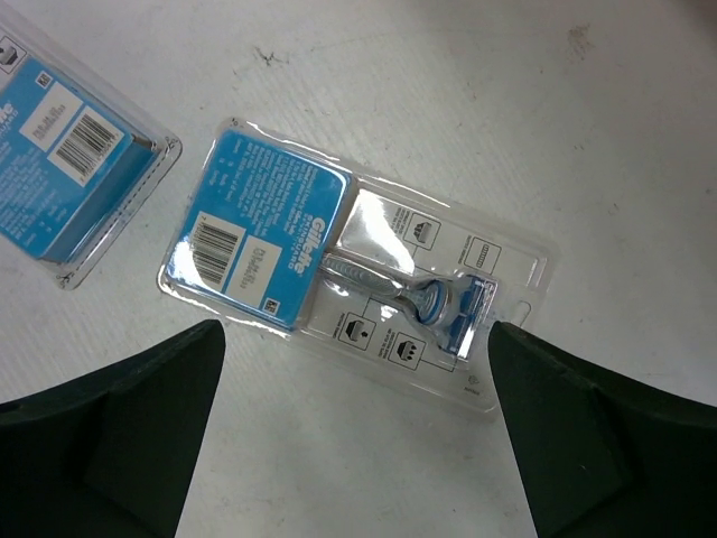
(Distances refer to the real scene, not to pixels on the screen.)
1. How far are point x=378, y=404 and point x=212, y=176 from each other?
Roughly 14.4 cm
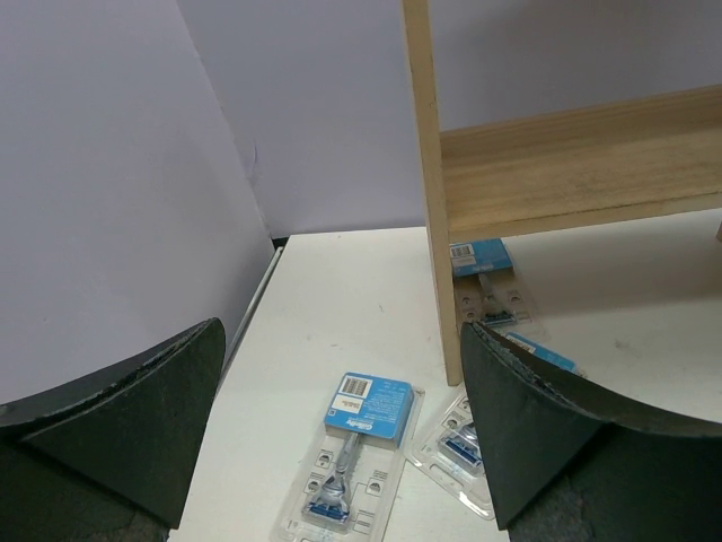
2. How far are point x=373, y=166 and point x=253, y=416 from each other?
Roughly 40.5 cm
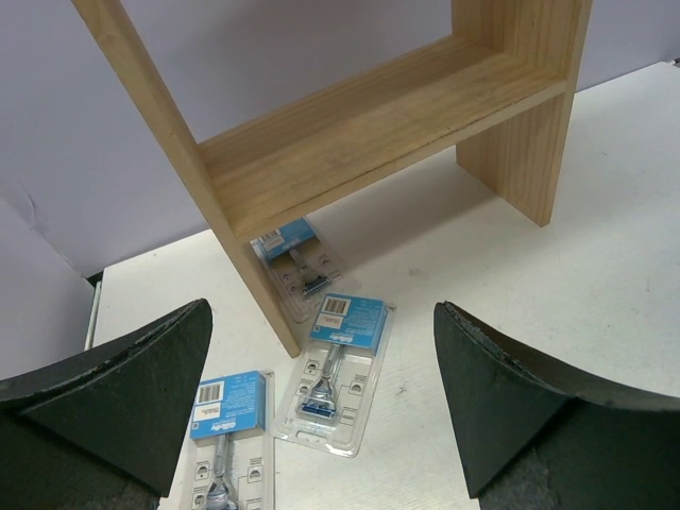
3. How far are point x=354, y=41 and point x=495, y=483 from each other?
Roughly 61.4 cm
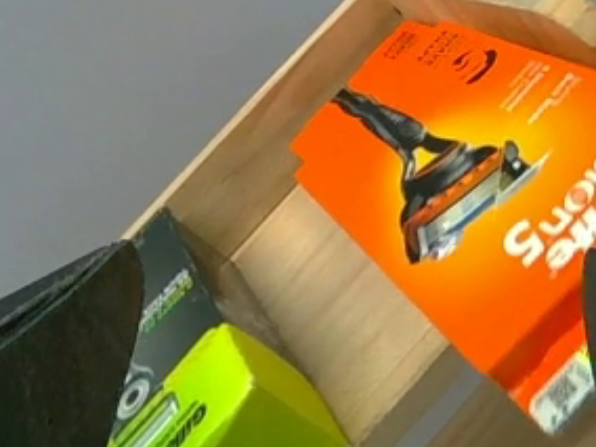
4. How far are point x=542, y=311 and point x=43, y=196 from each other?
Roughly 41.0 cm
